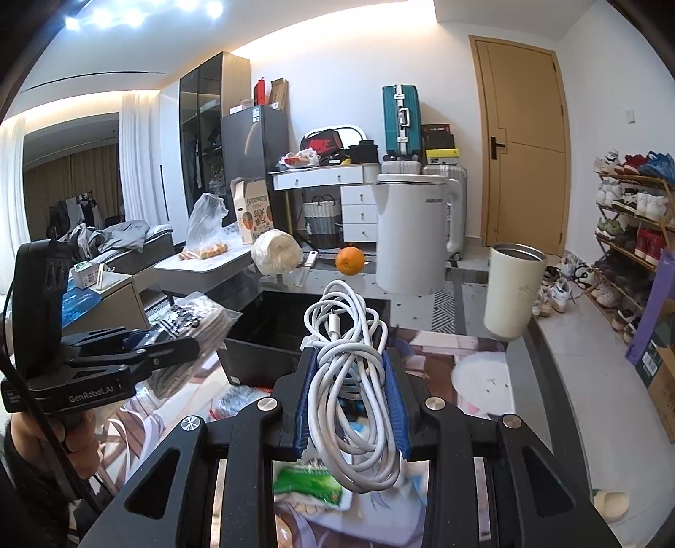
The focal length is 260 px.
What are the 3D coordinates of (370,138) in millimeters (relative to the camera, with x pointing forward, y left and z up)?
(2108, -189, 1442)

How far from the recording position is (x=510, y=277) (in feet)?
0.930

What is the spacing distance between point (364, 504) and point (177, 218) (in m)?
3.697

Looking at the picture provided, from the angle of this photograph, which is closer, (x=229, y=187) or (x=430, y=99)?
(x=430, y=99)

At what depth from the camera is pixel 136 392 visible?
0.452 feet

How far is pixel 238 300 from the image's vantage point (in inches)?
19.59

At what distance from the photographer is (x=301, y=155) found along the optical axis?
2.032m

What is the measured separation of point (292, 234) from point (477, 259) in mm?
1780

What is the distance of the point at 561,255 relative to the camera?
6.262 ft

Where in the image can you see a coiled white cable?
[337,320]

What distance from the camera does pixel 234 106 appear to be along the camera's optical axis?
6.627 ft

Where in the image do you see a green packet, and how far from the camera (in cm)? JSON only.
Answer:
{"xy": [307, 484], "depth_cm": 16.0}

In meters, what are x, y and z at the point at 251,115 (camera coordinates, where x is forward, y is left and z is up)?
(1.850, 0.910, 1.635)

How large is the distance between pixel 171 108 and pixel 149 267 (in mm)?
2355

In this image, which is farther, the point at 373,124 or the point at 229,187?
the point at 229,187

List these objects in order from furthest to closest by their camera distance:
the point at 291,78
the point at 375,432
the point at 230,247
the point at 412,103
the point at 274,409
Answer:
the point at 291,78 > the point at 412,103 > the point at 230,247 > the point at 375,432 > the point at 274,409

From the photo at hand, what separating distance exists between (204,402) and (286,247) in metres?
0.438

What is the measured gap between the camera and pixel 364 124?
2.054 metres

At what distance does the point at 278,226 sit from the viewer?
7.874 ft
